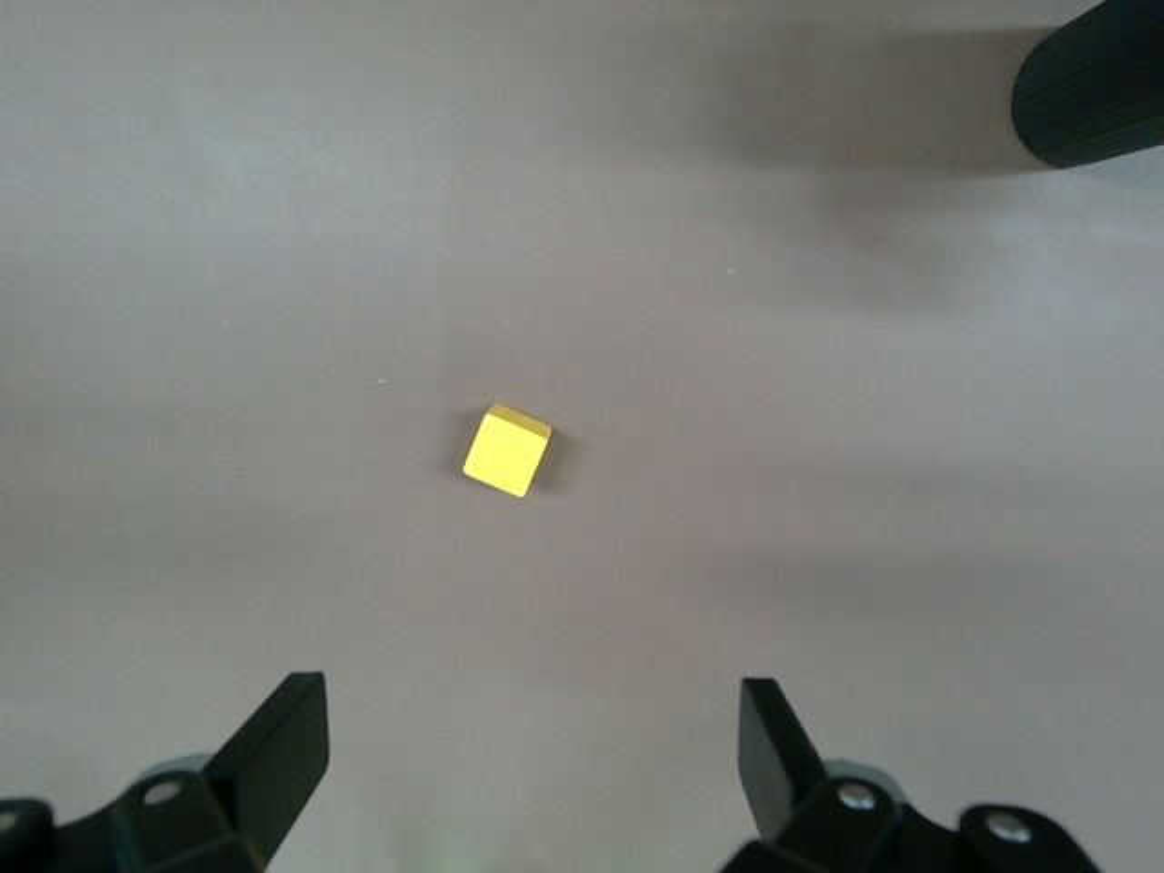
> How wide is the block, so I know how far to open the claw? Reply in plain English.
That'd be about 2.0 inches.
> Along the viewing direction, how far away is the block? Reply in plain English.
It's about 20.3 inches away.
